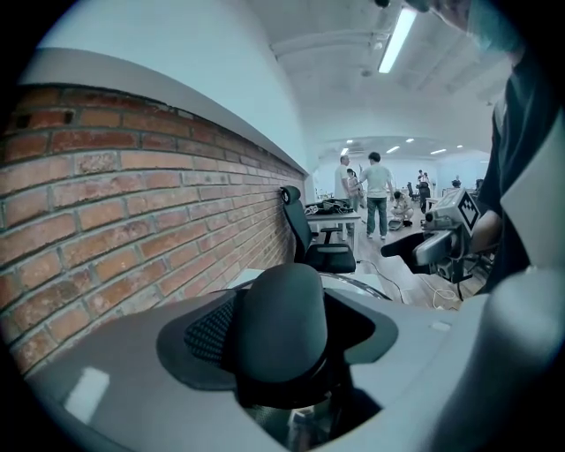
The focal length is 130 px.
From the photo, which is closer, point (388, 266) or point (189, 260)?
point (189, 260)

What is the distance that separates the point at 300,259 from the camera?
118.9 cm

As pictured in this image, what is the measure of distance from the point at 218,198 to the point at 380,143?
15.334 ft

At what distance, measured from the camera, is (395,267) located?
1.473 meters

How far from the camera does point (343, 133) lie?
2.324m

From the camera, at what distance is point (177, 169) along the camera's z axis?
34.0 cm

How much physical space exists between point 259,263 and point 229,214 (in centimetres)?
38.9

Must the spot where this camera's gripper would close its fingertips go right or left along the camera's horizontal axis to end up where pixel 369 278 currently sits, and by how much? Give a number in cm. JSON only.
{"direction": "right", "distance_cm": 33.9}

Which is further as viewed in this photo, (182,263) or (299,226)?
(299,226)

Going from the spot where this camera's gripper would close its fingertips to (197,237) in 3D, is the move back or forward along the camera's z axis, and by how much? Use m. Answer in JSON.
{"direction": "forward", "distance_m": 0.301}

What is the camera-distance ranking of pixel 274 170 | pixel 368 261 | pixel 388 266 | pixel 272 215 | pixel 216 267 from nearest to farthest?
1. pixel 216 267
2. pixel 272 215
3. pixel 274 170
4. pixel 388 266
5. pixel 368 261

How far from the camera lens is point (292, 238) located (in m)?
1.597

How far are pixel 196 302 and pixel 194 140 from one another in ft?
1.798

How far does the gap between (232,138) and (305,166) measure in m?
1.778

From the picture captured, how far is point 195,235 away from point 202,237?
0.031m

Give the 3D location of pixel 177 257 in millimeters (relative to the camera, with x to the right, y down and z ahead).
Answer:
(-313, 99, 333)

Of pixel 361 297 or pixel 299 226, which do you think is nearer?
pixel 361 297

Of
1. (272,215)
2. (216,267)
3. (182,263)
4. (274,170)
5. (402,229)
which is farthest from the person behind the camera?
(402,229)

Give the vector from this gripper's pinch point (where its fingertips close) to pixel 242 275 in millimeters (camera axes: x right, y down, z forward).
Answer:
(-195, 193, 486)

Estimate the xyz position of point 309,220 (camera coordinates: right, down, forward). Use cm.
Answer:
(33.6, -4.8, 159.6)

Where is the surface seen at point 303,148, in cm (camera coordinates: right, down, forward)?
(37.3, -131.5, 211.9)

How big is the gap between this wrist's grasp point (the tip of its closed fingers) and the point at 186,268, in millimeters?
407

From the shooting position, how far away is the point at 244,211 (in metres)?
0.687

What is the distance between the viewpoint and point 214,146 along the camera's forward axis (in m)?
0.487

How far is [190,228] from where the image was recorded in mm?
386

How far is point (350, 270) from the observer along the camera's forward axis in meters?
1.052

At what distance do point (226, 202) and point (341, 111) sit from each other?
10.187 feet
